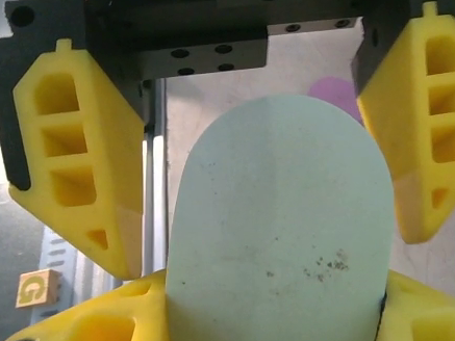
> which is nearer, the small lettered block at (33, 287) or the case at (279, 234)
The case
